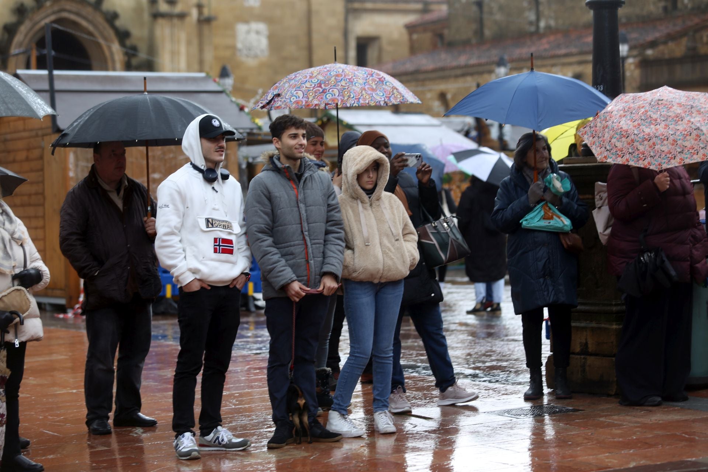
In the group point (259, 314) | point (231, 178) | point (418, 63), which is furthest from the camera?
point (418, 63)

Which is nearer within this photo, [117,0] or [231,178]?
[231,178]

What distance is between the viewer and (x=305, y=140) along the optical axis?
670 cm

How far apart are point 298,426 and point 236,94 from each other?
1504 inches

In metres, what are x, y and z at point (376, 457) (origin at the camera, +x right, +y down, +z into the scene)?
(0.12, 1.24, 6.04)

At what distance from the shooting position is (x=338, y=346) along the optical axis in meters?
8.87

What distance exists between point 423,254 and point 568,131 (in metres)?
3.75

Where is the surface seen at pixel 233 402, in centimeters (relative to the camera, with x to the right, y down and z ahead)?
(-89, 123, 802)

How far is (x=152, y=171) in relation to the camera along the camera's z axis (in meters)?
15.6

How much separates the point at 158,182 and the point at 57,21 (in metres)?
20.5

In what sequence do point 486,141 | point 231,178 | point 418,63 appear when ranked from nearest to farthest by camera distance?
point 231,178 → point 486,141 → point 418,63

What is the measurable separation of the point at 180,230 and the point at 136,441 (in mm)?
1426

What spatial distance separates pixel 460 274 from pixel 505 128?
19.3ft

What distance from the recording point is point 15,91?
238 inches

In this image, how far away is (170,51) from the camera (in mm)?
35625

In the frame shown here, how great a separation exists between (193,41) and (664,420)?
35.3 metres

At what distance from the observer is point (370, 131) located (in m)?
7.08

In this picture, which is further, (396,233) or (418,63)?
(418,63)

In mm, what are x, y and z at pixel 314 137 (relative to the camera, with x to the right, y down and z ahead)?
(-294, -732, 8047)

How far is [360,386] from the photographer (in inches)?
339

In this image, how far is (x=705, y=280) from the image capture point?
7.75 m

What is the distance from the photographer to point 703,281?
7516 millimetres

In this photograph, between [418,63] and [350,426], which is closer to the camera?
[350,426]
